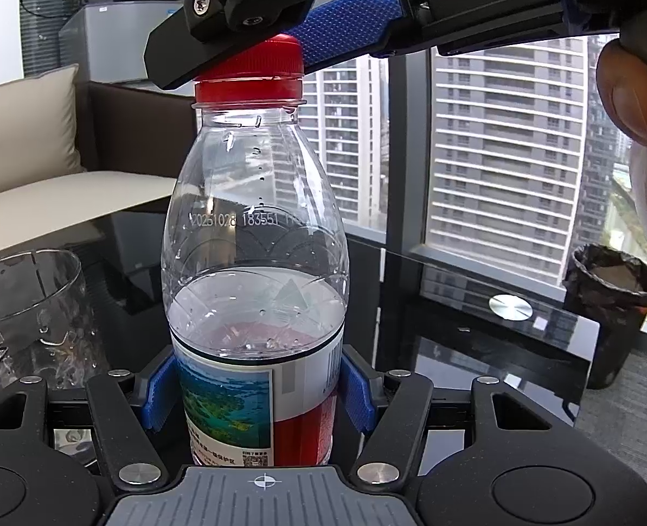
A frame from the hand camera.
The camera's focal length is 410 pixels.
The bottle at (254, 270) or pixel (575, 275), which one's closer?

The bottle at (254, 270)

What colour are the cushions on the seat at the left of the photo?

The cushions are cream.

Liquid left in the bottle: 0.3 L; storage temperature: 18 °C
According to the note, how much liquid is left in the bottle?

The note says 0.3 L of liquid is left in the bottle.

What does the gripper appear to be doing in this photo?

It appears to be gripping a plastic bottle, perhaps to pick it up or move it.

Would you say pixel (281, 327) or pixel (8, 19) is farther from the camera?

Pixel (8, 19)

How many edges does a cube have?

A cube has twelve edges.

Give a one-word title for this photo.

Grasping

Straight-line distance, the glossy black table at (497, 346) to the bottle at (254, 270)? In mm, please. Roughly is fine.

231 mm

Compute the depth of the glossy black table at (497, 346) in camera coordinates. In mm, please. Roughly is fine.

270 mm

